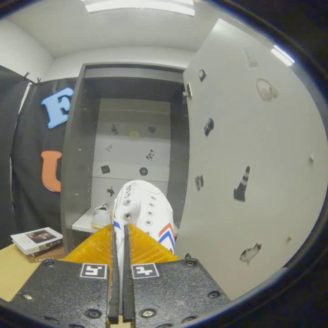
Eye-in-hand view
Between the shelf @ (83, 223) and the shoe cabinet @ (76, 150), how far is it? about 27.9 centimeters
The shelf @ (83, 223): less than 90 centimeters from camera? yep
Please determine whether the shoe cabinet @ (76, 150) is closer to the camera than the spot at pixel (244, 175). nope
